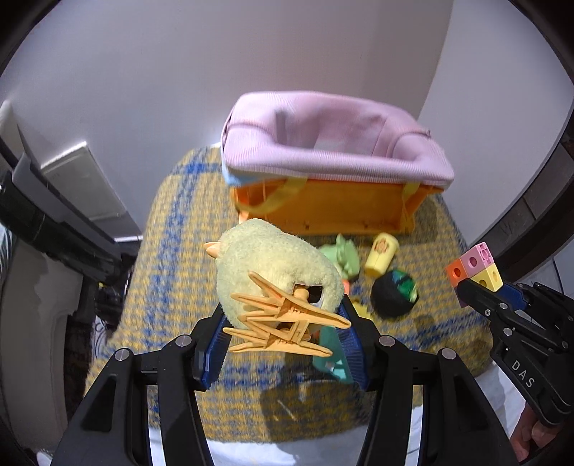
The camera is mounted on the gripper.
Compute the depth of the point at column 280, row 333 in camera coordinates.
84mm.

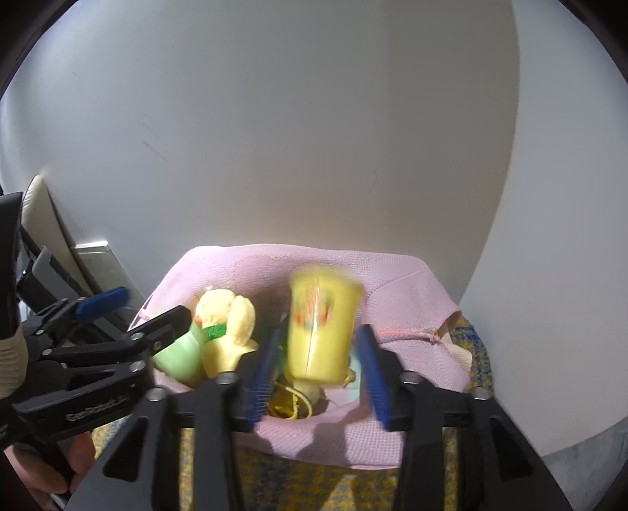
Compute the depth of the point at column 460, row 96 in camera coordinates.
205mm.

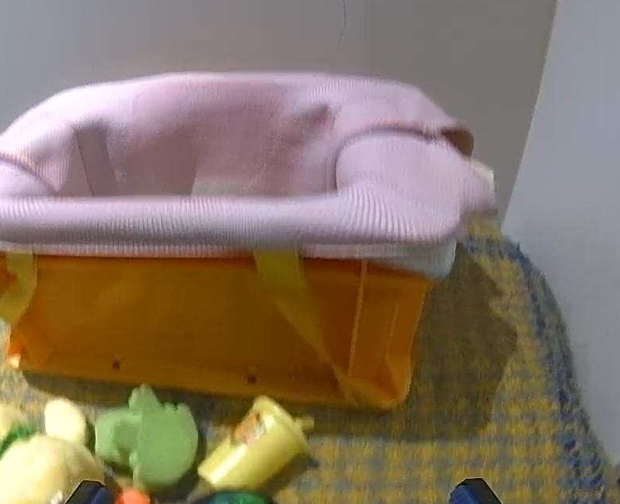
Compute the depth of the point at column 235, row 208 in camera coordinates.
207mm.

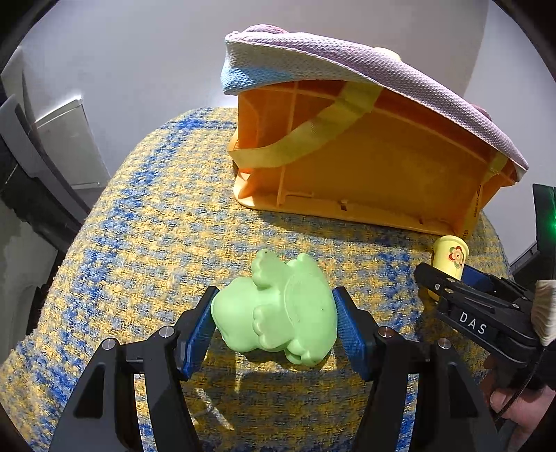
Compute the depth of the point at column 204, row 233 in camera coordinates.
164mm.

